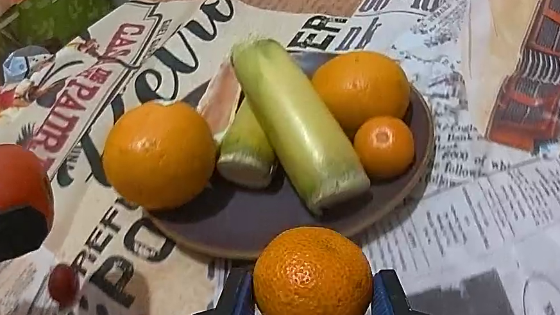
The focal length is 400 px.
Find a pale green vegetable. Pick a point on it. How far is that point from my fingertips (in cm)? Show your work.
Where the fingertips would meet: at (312, 295), depth ≈ 12.9 cm
Pale green vegetable: at (315, 153), depth ≈ 19.7 cm
Forward = object depth - fingertip depth = 19.7 - 12.9 = 6.8 cm
Right of the fingertips ≈ 0.2 cm
Down from the fingertips ≈ -5.3 cm
Distance = √(forward² + right² + down²) = √(6.8² + 0.2² + (-5.3)²) = 8.6 cm
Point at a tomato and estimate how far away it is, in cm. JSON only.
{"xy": [5, 176], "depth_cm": 12.0}
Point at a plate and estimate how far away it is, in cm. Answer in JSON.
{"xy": [229, 222], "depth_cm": 22.3}
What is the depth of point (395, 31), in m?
0.336
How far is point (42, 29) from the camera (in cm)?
111.2
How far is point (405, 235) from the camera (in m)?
0.204
